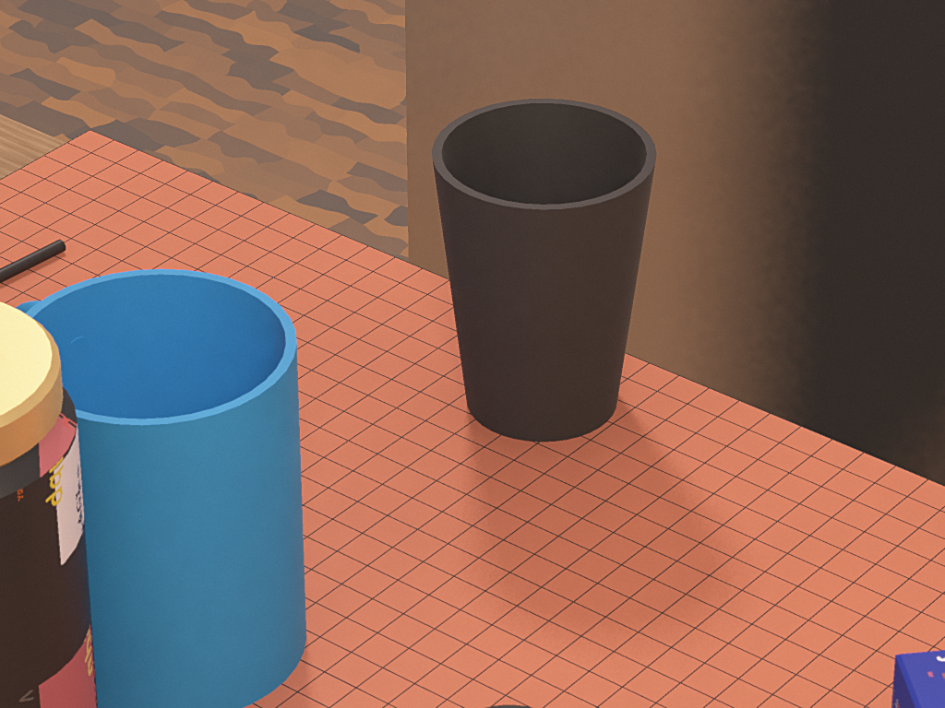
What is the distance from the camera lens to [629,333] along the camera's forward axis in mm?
1694

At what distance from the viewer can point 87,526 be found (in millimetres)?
1007

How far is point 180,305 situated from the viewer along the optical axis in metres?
1.05

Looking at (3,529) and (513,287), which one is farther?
(513,287)

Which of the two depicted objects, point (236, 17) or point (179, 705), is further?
point (236, 17)

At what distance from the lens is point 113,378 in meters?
1.06

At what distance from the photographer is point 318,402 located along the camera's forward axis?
46.35 inches

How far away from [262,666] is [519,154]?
0.20 metres

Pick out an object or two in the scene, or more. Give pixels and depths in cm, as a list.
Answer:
- cup (543, 259): 111.2 cm

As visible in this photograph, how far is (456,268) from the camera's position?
1135mm

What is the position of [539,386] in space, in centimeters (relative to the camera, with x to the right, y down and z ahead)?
(2.1, 1.0, 114.4)

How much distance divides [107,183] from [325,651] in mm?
282

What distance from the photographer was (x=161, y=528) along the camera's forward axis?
1003mm

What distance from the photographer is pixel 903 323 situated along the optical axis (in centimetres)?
158.3

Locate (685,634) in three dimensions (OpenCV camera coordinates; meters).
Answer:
(0.062, 0.081, 1.074)

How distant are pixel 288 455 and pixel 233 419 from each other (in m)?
0.03

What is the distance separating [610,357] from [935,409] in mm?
471

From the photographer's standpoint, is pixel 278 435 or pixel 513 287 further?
pixel 513 287
